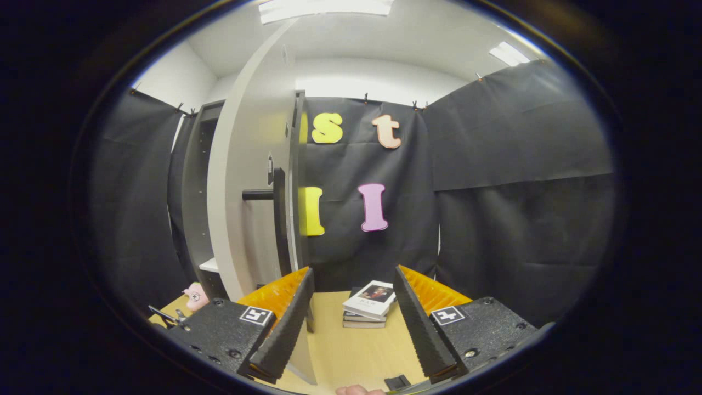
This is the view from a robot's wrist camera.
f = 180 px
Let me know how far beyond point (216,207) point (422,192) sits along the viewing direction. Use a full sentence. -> Point (422,192) sits deeper in the scene than point (216,207), by 35.6 inches.
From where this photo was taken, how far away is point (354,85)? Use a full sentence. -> From the viewpoint of this photo, point (354,85) is 39.6 inches away.
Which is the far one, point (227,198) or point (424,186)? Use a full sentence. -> Of point (227,198) and point (424,186), the more distant from the viewpoint is point (424,186).
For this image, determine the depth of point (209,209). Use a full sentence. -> Looking through the camera, point (209,209) is about 3.3 inches away.
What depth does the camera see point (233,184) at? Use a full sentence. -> The image puts point (233,184) at a depth of 4.0 inches.
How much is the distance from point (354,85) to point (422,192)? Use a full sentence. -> Taking depth into account, point (354,85) and point (422,192) are 38.2 inches apart.
